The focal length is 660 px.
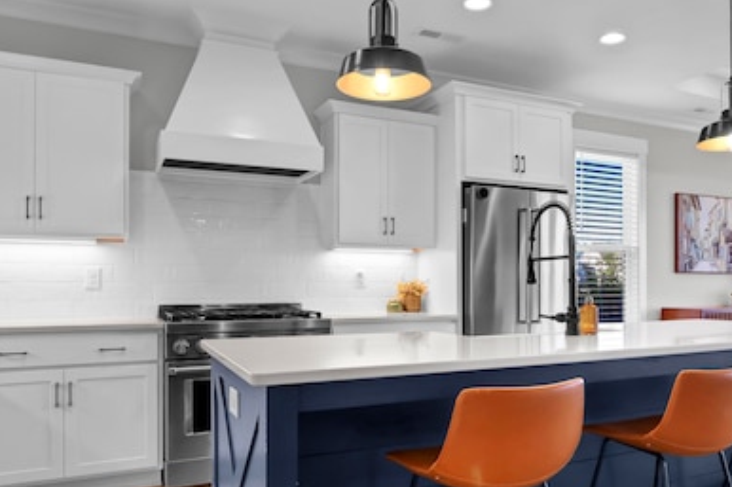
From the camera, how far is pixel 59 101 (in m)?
3.97

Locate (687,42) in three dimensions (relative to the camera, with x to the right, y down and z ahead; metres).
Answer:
(2.22, -1.39, 4.44)

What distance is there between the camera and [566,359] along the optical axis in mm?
2030

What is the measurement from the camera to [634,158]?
608 cm

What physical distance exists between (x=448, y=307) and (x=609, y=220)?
7.37 feet

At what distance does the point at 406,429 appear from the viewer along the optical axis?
7.02 feet

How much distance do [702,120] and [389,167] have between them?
3537mm

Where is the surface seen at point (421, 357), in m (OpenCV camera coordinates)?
(0.17, 0.34, 1.97)

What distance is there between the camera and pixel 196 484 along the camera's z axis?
150 inches

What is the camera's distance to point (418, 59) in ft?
7.65

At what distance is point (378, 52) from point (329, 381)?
1.15 m

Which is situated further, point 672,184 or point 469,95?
point 672,184

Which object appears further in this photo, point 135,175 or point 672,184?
point 672,184

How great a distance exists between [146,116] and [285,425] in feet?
10.7

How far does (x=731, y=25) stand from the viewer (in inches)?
161

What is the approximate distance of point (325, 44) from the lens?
15.4 feet

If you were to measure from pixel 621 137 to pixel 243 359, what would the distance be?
5047 mm

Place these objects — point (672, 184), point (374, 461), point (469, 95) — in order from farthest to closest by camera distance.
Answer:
1. point (672, 184)
2. point (469, 95)
3. point (374, 461)

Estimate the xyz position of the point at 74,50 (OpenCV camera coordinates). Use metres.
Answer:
(-1.76, -1.17, 4.35)

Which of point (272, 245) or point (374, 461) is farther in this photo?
point (272, 245)

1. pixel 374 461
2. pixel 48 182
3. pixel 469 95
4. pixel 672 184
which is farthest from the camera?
pixel 672 184

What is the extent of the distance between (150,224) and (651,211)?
4.44 meters

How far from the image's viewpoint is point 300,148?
425 centimetres
